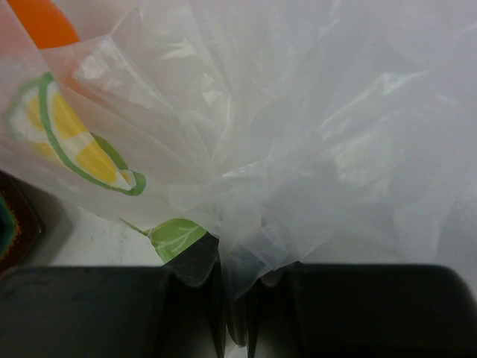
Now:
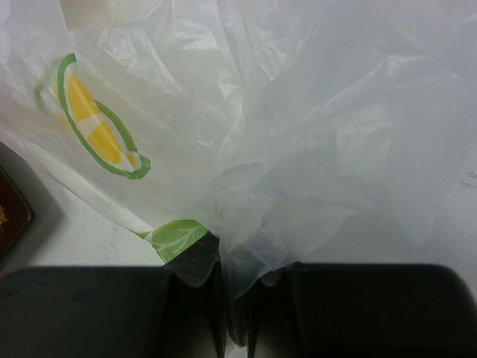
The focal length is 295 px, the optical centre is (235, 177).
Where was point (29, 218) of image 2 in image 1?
[40, 231]
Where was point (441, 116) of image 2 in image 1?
[457, 128]
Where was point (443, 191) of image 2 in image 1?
[459, 210]
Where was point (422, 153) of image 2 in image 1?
[434, 168]
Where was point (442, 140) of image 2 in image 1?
[457, 154]
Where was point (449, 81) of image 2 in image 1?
[467, 88]
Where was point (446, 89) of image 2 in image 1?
[462, 97]
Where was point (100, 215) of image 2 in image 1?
[106, 227]
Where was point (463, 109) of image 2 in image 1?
out of view
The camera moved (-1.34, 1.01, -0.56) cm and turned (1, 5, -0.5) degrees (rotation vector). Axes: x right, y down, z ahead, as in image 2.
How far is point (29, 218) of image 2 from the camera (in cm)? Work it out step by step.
In image 1: (40, 231)
Lens distortion: small
With the camera's turn undone = (40, 231) rotated by (-1, -5, 0.5) degrees = (-1, 238)
Shift in x = -1 - 29 = -30 px
Pixels from centre = -1 - 235 = -236 px
Depth = (focal length * move right - pixels from centre * move ahead) / shift = (295 * (-1.34) - (-236) * (-0.56)) / (-30) = (-395.3 - 132.16) / (-30) = -527.46 / (-30) = 17.6 cm
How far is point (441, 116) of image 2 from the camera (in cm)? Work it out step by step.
In image 1: (457, 128)
Lens distortion: small
With the camera's turn undone = (457, 128) rotated by (-1, -5, 0.5) degrees = (419, 138)
Shift in x = 419 - 441 = -22 px
Pixels from centre = 419 - 235 = 184 px
Depth = (focal length * move right - pixels from centre * move ahead) / shift = (295 * (-1.34) - 184 * (-0.56)) / (-22) = (-395.3 - (-103.04)) / (-22) = -292.26 / (-22) = 13.3 cm
